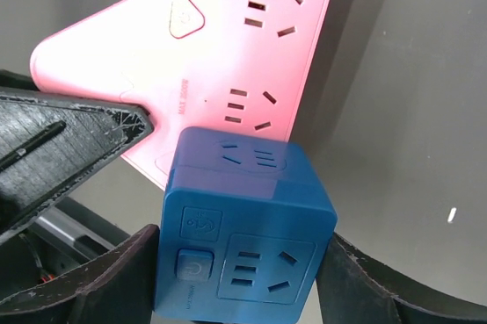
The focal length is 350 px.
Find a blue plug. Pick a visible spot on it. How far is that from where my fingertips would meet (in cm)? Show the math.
Where the fingertips would meet: pixel (239, 232), depth ~ 14.9 cm
Blue plug: pixel (249, 215), depth ~ 11.5 cm
Forward = object depth - fingertip depth = 11.5 - 14.9 = -3.4 cm
Right of the fingertips ~ 0.4 cm
Down from the fingertips ~ -1.0 cm
Total distance = sqrt(forward**2 + right**2 + down**2) = sqrt((-3.4)**2 + 0.4**2 + (-1.0)**2) = 3.6 cm
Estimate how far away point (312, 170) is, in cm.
14.1
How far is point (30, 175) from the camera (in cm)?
14.5
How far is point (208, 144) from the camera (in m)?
0.14
